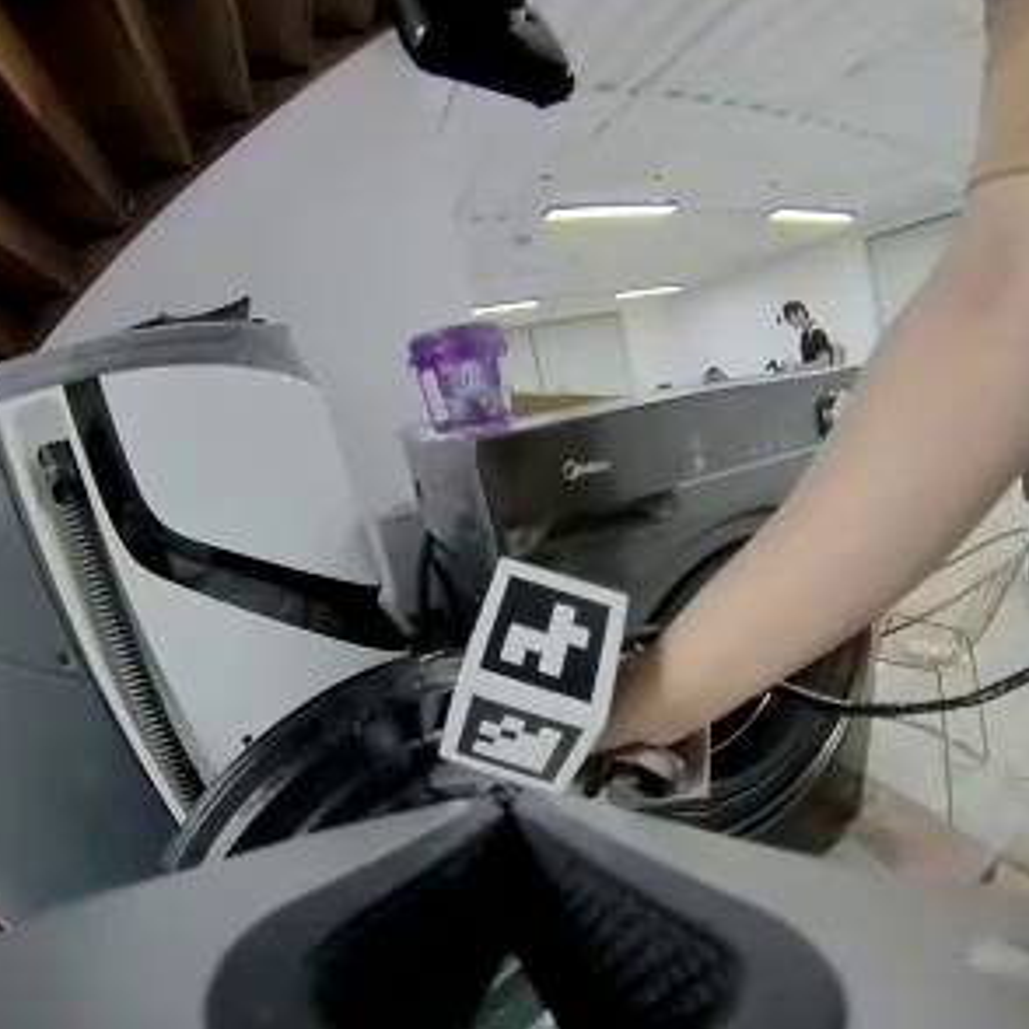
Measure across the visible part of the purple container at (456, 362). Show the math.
Actual size ≈ 13.5 cm
Edges: (418, 380), (502, 376)
Size in pixels = √((502 - 418)² + (380 - 376)²) = 84 px
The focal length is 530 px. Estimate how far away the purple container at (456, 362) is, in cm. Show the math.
Distance = focal length · actual size / size in pixels = 530 · 13.5 / 84 = 85.2 cm
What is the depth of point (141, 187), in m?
1.35
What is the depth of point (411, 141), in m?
1.73
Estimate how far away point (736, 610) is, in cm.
23.2
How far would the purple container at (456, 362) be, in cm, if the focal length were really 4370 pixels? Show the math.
Distance = focal length · actual size / size in pixels = 4370 · 13.5 / 84 = 702.3 cm
